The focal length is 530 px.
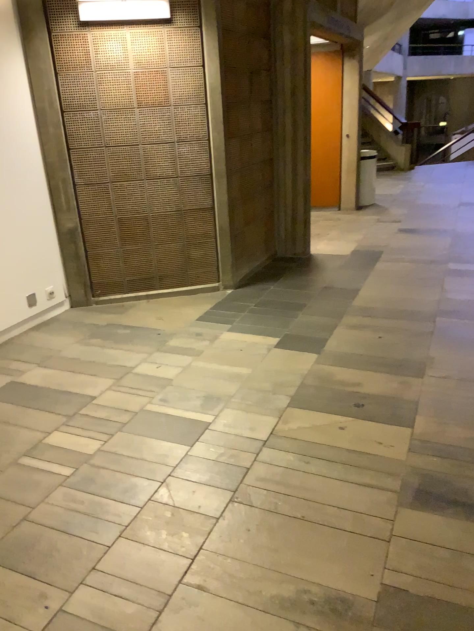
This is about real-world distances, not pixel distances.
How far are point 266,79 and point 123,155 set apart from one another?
59.8 inches

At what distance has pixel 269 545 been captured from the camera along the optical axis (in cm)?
182

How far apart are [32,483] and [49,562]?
1.55ft

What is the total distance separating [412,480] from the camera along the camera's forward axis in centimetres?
207

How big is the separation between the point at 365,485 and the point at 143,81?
310 centimetres

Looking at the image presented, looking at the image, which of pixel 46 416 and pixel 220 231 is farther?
pixel 220 231

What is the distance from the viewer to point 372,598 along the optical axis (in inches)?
62.8

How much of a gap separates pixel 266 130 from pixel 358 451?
10.6ft

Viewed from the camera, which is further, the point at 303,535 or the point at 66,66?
the point at 66,66

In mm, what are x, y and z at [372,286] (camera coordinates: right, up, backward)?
(1123, 186, -4312)

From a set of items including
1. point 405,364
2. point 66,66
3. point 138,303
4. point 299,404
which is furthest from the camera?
point 138,303

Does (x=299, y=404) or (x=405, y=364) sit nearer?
(x=299, y=404)

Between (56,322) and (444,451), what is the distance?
2.81 m

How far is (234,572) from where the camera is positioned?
1722mm

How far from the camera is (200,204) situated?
163 inches

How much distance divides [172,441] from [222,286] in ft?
7.16

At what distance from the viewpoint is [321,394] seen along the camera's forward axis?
2742 millimetres

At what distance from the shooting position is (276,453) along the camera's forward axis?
7.54ft

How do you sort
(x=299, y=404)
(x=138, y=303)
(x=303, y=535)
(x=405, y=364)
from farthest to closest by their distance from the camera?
(x=138, y=303)
(x=405, y=364)
(x=299, y=404)
(x=303, y=535)

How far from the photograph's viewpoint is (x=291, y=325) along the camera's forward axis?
3613 millimetres

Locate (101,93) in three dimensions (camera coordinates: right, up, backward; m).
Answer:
(-0.96, 1.53, -3.72)

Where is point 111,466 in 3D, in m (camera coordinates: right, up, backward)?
(-0.54, -0.68, -2.26)

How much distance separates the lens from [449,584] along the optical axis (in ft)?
5.34
